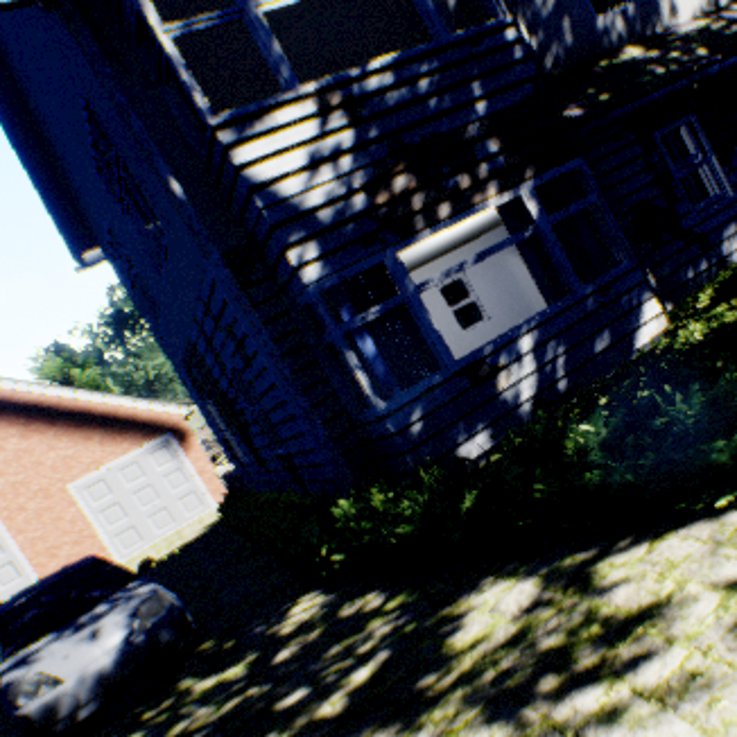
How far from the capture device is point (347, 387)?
923 centimetres

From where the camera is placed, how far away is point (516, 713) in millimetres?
3819

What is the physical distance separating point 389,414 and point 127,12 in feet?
17.2

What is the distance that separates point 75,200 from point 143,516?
12073mm

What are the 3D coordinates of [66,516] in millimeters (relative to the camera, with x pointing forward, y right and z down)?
(25454, -9373, 4823)

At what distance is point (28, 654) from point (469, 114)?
805 cm

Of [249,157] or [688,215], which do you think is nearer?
[249,157]

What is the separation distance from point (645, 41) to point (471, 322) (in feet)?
51.2

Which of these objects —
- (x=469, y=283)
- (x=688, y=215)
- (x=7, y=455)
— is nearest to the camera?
(x=688, y=215)

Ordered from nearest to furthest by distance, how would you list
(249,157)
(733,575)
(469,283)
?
(733,575)
(249,157)
(469,283)

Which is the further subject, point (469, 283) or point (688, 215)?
point (469, 283)

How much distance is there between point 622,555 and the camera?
189 inches

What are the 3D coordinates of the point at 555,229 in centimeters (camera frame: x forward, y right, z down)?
(956, 256, -188)

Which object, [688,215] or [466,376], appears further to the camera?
[688,215]

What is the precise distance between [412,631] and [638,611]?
87.5 inches

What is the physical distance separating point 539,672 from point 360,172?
603 centimetres

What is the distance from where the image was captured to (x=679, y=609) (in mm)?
3838

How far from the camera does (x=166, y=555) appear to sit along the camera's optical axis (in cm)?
2303

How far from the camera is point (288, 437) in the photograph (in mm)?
10441

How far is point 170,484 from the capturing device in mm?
26387

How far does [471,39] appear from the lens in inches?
358

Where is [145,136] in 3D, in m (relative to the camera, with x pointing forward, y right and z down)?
(8.94, -2.41, -2.61)

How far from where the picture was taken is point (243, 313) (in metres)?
9.03
